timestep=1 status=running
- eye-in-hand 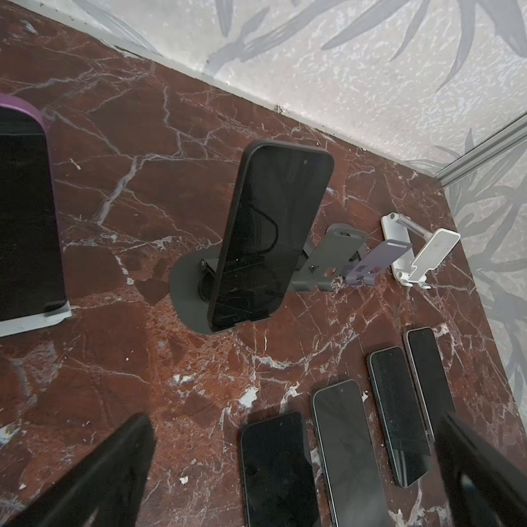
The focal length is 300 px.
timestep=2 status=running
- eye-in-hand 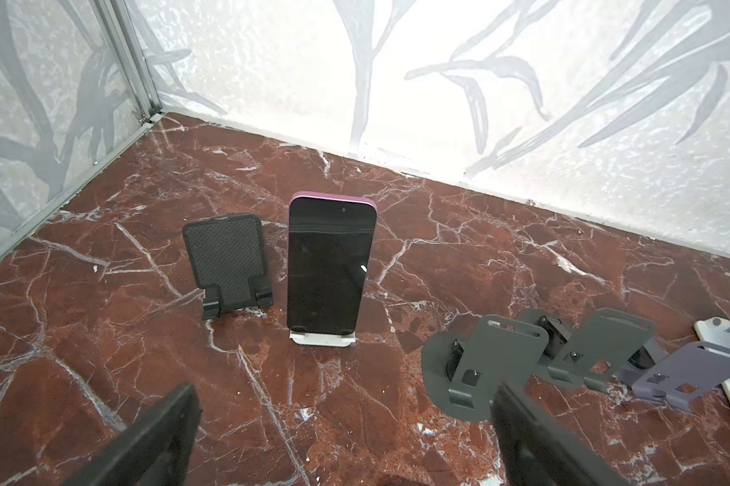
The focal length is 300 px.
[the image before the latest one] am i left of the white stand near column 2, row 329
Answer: No
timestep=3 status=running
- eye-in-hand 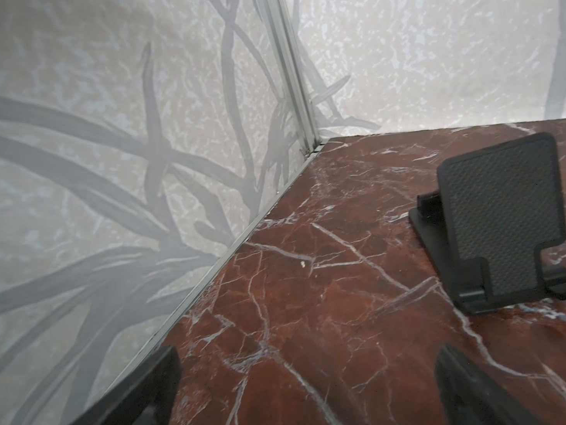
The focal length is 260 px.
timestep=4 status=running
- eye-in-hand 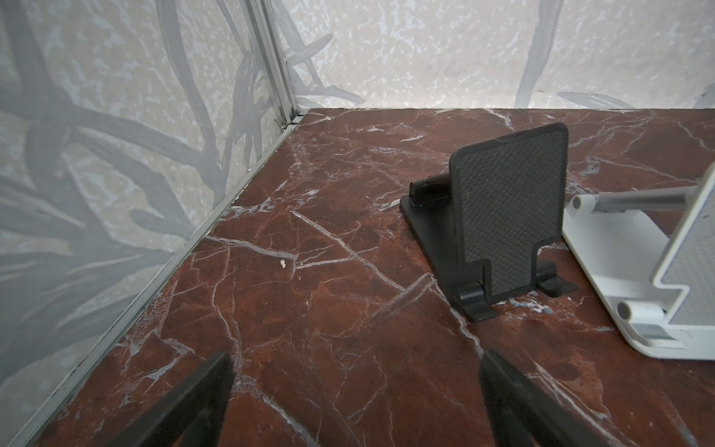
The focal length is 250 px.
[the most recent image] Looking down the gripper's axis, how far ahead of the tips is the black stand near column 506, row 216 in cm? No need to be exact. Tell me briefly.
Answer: 7 cm along the approach axis.
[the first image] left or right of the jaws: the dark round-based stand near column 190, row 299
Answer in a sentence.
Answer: I'd say left.
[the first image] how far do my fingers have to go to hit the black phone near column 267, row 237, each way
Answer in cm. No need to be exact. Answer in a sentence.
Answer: It needs 2 cm to the left, 1 cm up and 14 cm forward.
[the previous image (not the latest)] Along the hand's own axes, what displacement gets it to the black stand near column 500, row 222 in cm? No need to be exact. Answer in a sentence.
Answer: The black stand near column 500, row 222 is 12 cm to the right, 1 cm up and 8 cm forward.
